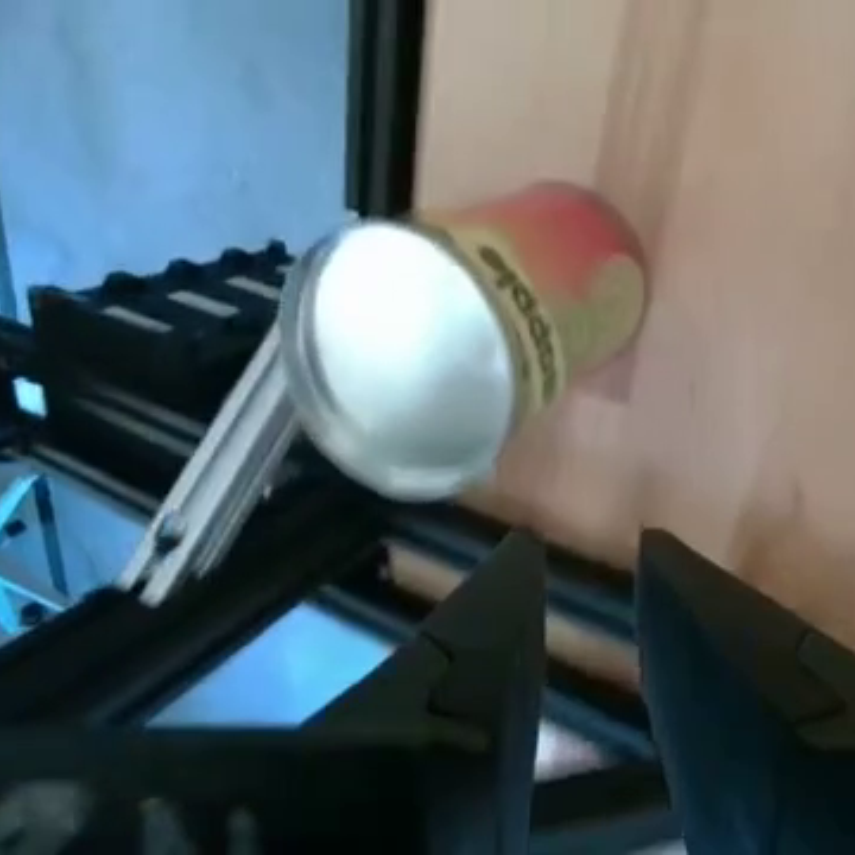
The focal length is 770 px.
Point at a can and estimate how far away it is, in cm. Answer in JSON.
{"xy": [452, 309], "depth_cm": 17.0}
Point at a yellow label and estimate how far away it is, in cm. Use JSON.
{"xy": [485, 248], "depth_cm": 17.3}
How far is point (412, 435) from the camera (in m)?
0.188
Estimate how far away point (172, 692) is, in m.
0.232
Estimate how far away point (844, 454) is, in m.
0.238
